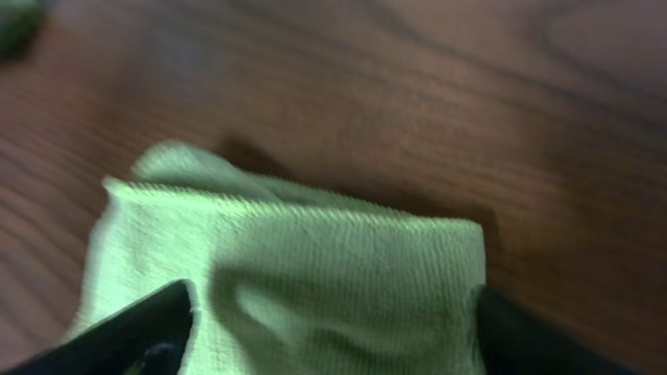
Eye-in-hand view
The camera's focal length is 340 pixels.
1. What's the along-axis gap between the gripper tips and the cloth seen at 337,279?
0.4 in
